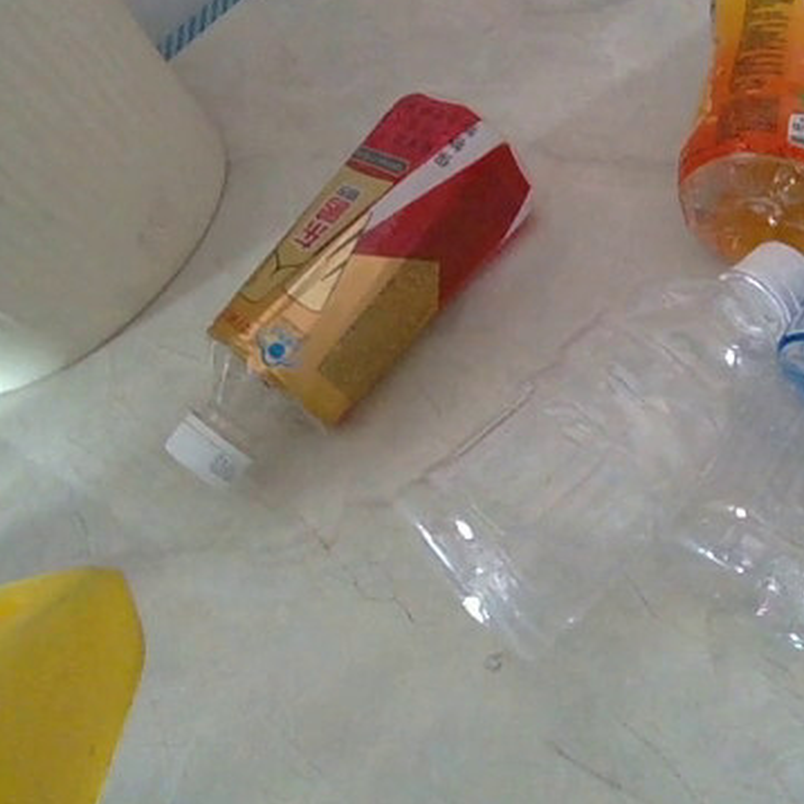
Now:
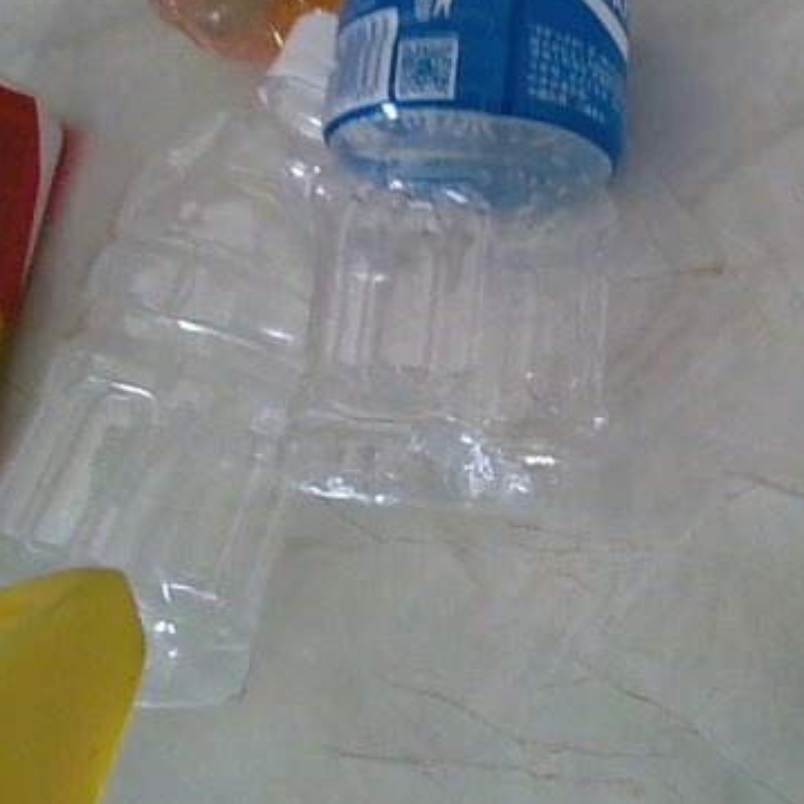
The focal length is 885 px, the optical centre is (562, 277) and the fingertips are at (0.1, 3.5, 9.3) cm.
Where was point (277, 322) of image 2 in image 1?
[696, 433]
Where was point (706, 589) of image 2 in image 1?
out of view
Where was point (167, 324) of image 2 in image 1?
[628, 397]
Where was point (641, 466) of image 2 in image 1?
out of view
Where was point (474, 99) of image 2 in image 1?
out of view
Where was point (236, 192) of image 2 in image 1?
[703, 337]
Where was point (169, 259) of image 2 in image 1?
[644, 357]
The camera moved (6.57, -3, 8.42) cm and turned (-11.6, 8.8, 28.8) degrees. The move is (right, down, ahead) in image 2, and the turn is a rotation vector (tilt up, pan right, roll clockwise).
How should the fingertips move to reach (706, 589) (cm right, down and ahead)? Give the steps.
In image 1: out of view, so can't triangulate
Depth by eye ≈ 18.1 cm
Right of the camera = (x − centre x) × depth / focal length = (706 − 562) × 18.1 / 885 = 2.9 cm
Down from the camera = (y − centre y) × depth / focal length = (589 − 277) × 18.1 / 885 = 6.4 cm
Offset = (right, down, depth) − fingertips = (2.9, 6.4, 18.1) − (0.1, 3.5, 9.3) = (2.8, 2.9, 8.8) cm
Between the fingers? no
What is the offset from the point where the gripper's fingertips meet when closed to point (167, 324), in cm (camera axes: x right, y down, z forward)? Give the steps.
In image 1: (628, 397)
Lens distortion: small
Corrected for the turn = (628, 397) rotated by (11.6, -8.8, -28.8) degrees = (502, 211)
Disparity in x = 502 − 167 = 335 px
Pixels from centre = 502 − 562 = -60 px
Depth = (focal length × move right − pixels from centre × move ahead) / disparity = (885 × 6.57 − (-60) × 8.42) / 335 = (5814.45 − (-505.2)) / 335 = 6319.65 / 335 = 18.9 cm
Right of the camera = (x − centre x) × depth / focal length = (167 − 562) × 18.9 / 885 = -8.4 cm
Down from the camera = (y − centre y) × depth / focal length = (324 − 277) × 18.9 / 885 = 1.0 cm
Offset = (right, down, depth) − fingertips = (-8.4, 1.0, 18.9) − (0.1, 3.5, 9.3) = (-8.5, -2.5, 9.6) cm
Between the fingers? no
